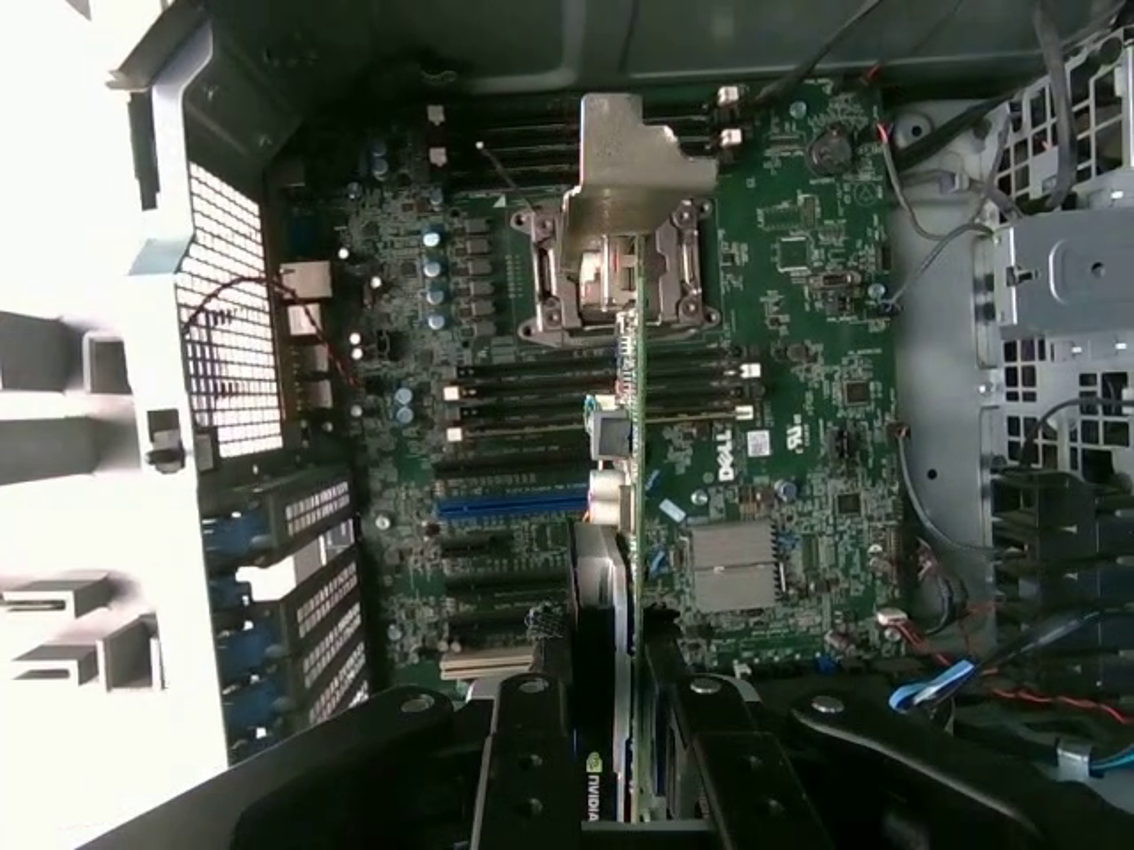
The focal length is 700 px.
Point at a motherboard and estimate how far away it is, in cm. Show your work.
Pixel: (766, 479)
Opposite edges: (344, 406), (892, 362)
Size in pixels = √((892 - 344)² + (406 - 362)²) = 550 px
Physical size ≈ 28.5 cm
Depth = focal length × physical size / size in pixels = 700 × 28.5 / 550 = 36.3 cm
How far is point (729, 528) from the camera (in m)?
0.361
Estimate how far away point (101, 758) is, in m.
0.385
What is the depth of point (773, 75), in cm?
34.8
